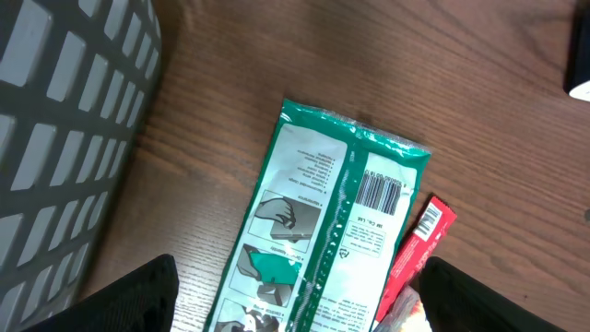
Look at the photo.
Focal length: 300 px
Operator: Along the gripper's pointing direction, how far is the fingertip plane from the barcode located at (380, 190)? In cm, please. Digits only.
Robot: 15
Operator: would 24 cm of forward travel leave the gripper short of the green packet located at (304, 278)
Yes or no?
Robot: No
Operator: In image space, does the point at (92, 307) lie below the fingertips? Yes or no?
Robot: Yes
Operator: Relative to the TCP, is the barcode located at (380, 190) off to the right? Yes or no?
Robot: Yes
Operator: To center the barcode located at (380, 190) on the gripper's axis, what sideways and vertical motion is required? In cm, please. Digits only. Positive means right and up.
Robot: [7, -6]
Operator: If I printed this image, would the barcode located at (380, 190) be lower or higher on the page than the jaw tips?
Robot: Higher
